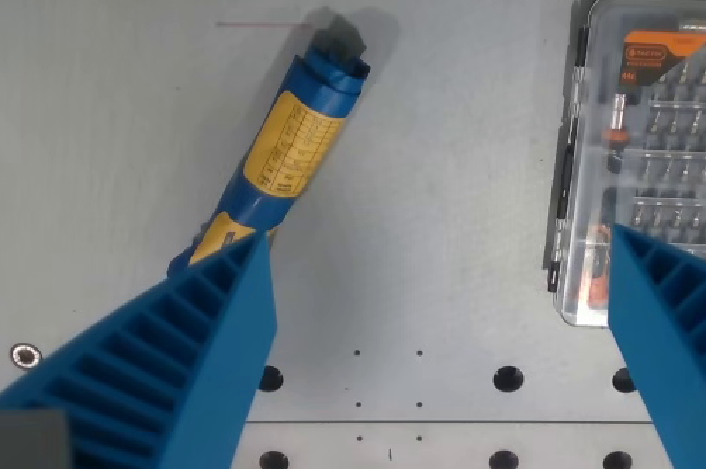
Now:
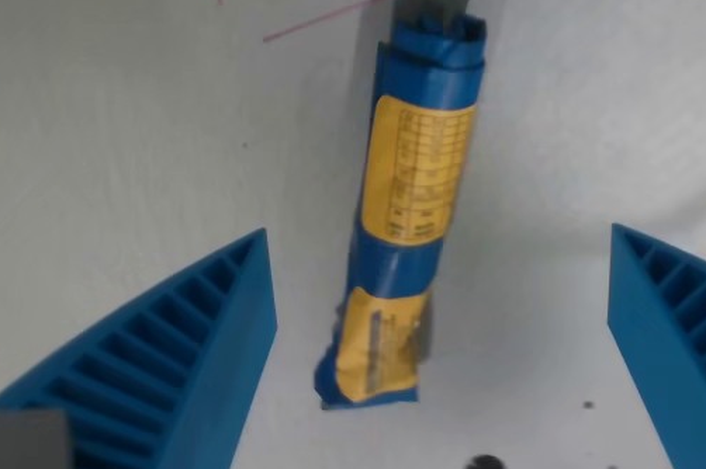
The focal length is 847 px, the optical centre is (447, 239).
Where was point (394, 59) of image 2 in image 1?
[302, 70]
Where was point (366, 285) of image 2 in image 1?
[231, 212]
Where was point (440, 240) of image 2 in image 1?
[292, 199]
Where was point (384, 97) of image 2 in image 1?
[286, 92]
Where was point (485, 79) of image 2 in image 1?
[358, 104]
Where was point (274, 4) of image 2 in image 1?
[233, 3]
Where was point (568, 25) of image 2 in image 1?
[424, 89]
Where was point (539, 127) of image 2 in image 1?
[385, 147]
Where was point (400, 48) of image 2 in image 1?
[308, 64]
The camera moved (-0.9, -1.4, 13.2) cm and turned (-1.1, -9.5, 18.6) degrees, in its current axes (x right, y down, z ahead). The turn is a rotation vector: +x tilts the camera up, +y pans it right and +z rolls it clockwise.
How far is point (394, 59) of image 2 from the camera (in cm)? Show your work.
Match in image 1: (302, 70)
Lens distortion: small
Corrected for the turn = (302, 70) rotated by (1.1, 9.5, -18.6) degrees = (393, 89)
Shift in y = 89 − 59 = 30 px
Pixels from centre = 89 − 239 = -150 px
Depth = (focal length × move down − pixels from centre × move ahead) / shift = (847 × (-1.4) − (-150) × 13.2) / 30 = (-1185.8 − (-1980)) / 30 = 794.2 / 30 = 26.5 cm
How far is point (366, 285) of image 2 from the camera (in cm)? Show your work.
Match in image 1: (231, 212)
Lens distortion: small
Corrected for the turn = (231, 212) rotated by (1.1, 9.5, -18.6) degrees = (373, 243)
Shift in y = 243 − 285 = -42 px
Pixels from centre = 243 − 239 = 4 px
Depth = (focal length × move down − pixels from centre × move ahead) / shift = (847 × (-1.4) − 4 × 13.2) / (-42) = (-1185.8 − 52.8) / (-42) = -1238.6 / (-42) = 29.5 cm
